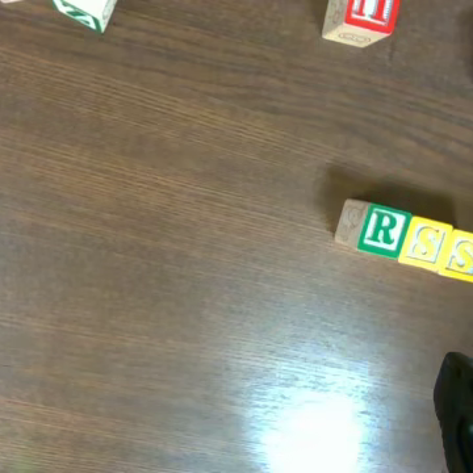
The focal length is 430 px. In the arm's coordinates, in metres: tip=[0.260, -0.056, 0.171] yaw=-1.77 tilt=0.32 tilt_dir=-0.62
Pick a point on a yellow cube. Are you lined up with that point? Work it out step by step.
Yellow cube: pixel (469, 245)
Going straight down, the gripper lands at: (159, 242)
Offset right in the picture ≈ 0.196 m
Offset up in the picture ≈ 0.002 m
Picture right, in the arm's axes = (cos(yaw), sin(yaw)) = (cos(-1.77), sin(-1.77)) = (-0.198, -0.980)
Picture up, in the arm's axes = (-sin(yaw), cos(yaw)) = (0.980, -0.198)
Move = offset right × picture right + offset up × picture up = 0.196 × (-0.198, -0.980) + 0.002 × (0.980, -0.198) = (-0.037, -0.192) m
Goal = tip + move = (0.260, -0.056) + (-0.037, -0.192) = (0.223, -0.248) m
Distance to move = √((-0.037)² + (-0.192)²) = 0.196 m
Lined up (within 0.02 m)? 0.196 ≥ 0.02, so no
